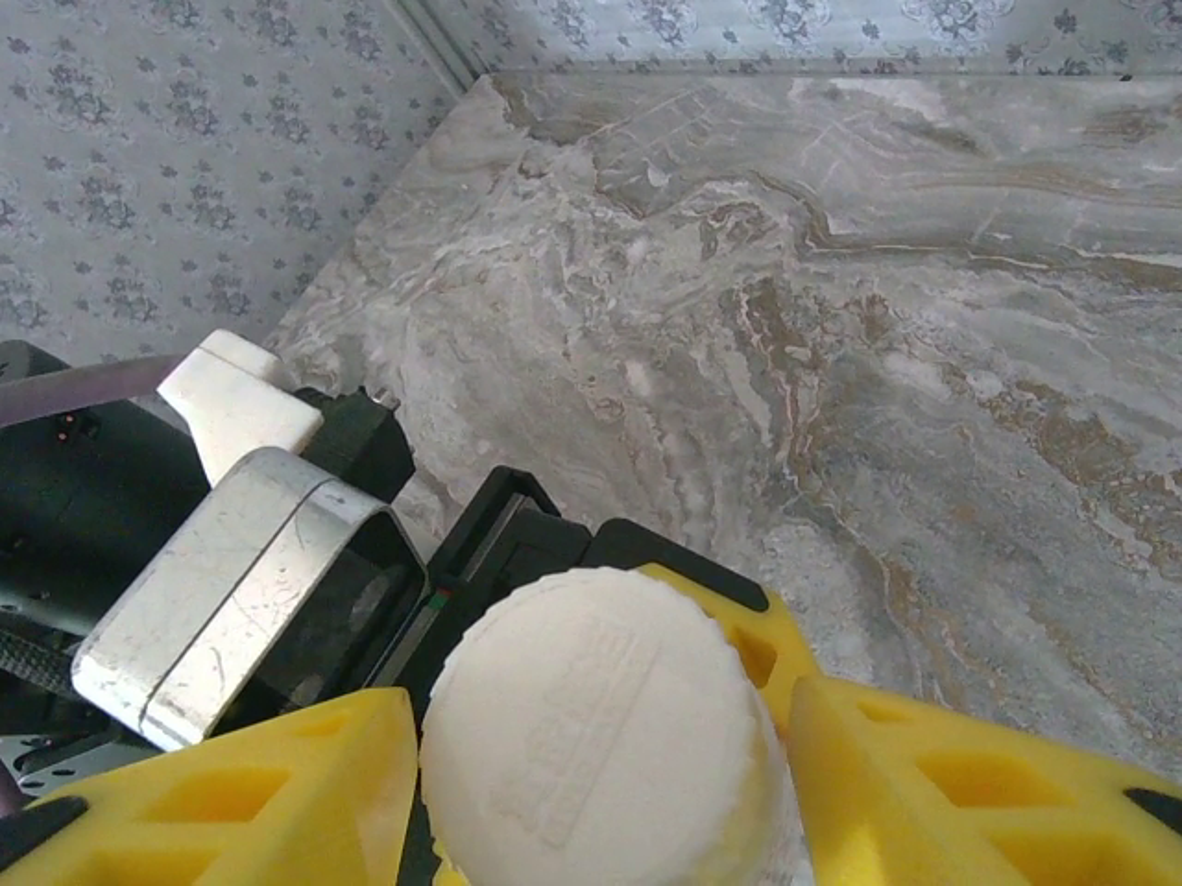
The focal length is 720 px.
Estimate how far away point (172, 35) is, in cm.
63.0
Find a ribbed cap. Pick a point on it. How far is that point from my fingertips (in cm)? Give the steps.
Where the fingertips would meet: pixel (601, 716), depth ≈ 9.3 cm
Ribbed cap: pixel (595, 741), depth ≈ 7.9 cm
Ahead = object depth − fingertip depth = 7.9 − 9.3 = -1.4 cm
Right of the fingertips ≈ -0.1 cm
Down from the fingertips ≈ -0.3 cm
Total distance = √(ahead² + right² + down²) = √((-1.4)² + (-0.1)² + (-0.3)²) = 1.4 cm
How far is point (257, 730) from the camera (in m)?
0.078
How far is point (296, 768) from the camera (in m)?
0.069
